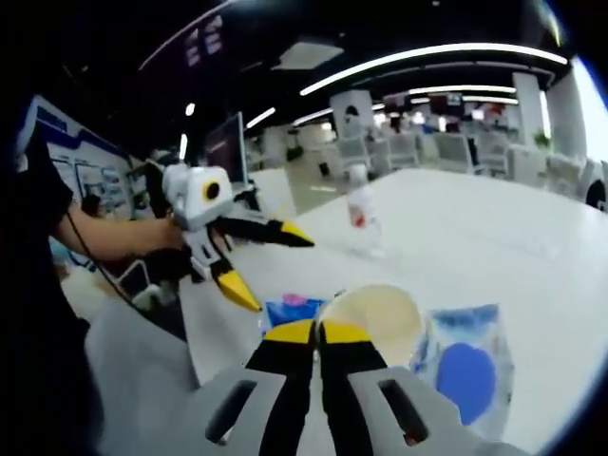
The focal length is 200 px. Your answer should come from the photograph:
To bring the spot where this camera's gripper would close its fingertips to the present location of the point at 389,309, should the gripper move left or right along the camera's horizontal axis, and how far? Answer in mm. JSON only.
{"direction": "right", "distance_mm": 37}

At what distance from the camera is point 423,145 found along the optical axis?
12.972 ft

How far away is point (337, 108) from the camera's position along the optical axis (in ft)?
15.56

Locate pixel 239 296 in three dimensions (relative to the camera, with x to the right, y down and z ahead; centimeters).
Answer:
(-6.9, 6.2, 17.4)

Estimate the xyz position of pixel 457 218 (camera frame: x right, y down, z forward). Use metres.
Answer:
(0.382, -0.036, 0.435)

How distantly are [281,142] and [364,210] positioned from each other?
216.36 inches

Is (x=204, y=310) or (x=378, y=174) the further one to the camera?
(x=378, y=174)

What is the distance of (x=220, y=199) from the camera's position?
23.1 centimetres

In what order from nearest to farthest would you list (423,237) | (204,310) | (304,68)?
(204,310) → (423,237) → (304,68)

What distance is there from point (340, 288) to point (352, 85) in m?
5.70

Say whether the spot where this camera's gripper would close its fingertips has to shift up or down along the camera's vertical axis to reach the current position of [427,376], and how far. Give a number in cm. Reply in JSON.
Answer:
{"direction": "down", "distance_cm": 10.8}

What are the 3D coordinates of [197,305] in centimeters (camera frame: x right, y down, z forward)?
(-24.9, 15.9, 35.9)

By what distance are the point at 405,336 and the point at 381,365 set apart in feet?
0.21

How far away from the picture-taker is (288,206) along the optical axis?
7.085 feet

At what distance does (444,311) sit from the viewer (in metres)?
0.21

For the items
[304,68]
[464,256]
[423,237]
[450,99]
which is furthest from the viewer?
[304,68]

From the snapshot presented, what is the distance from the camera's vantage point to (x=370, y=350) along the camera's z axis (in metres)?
0.07

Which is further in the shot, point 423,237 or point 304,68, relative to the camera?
point 304,68

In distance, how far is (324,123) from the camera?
16.461 feet

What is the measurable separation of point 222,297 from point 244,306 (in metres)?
0.23

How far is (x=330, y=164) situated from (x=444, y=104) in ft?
10.04

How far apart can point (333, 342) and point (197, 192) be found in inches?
7.98

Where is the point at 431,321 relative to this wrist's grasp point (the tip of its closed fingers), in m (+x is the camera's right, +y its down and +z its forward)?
(0.143, 0.062, 0.083)

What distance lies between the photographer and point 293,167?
5.25 m

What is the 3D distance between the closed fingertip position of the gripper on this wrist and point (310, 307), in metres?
0.18

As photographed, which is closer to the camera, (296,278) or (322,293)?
(322,293)

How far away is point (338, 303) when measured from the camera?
0.12 m
